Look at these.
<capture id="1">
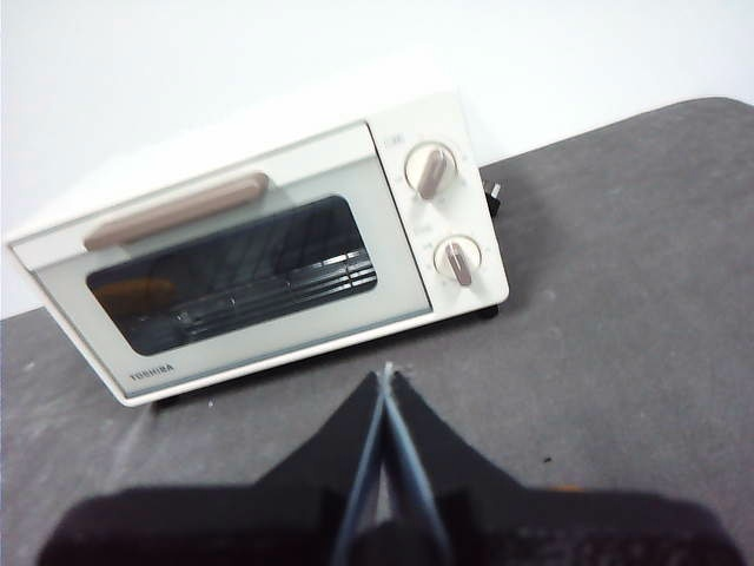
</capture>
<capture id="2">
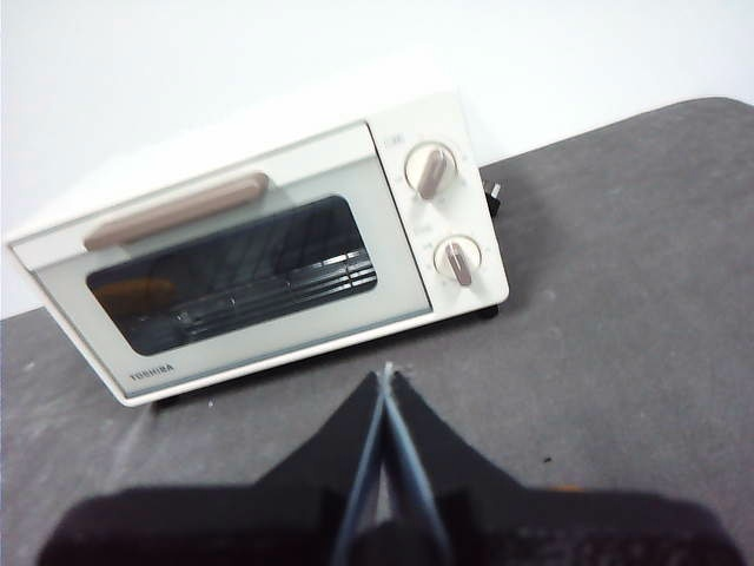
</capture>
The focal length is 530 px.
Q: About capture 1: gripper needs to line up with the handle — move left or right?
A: left
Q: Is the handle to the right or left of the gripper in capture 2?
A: left
